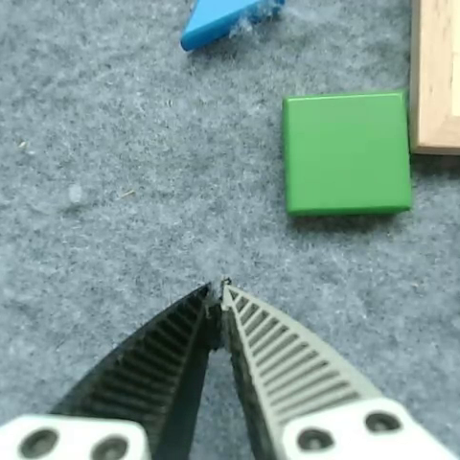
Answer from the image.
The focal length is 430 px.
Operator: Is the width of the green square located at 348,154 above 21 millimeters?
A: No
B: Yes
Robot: B
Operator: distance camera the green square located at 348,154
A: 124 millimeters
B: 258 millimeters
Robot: A
